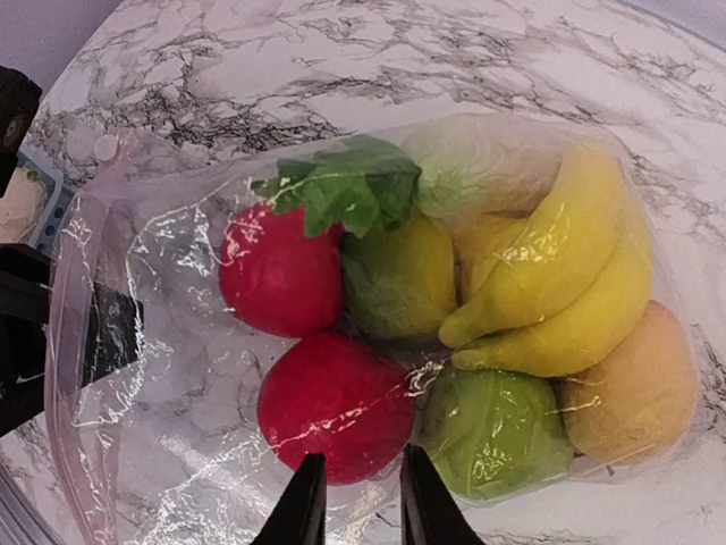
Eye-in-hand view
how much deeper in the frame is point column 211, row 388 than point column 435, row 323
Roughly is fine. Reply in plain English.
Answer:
I'd say 70 mm.
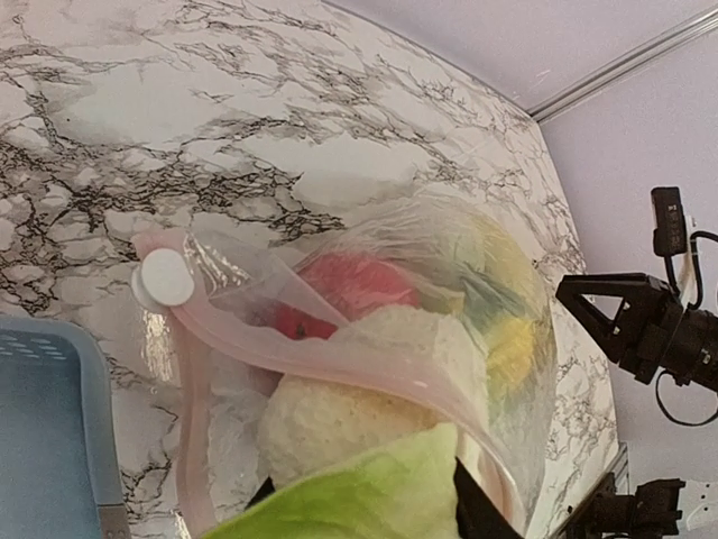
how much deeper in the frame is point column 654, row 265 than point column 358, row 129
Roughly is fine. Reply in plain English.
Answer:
I'd say 214 mm.
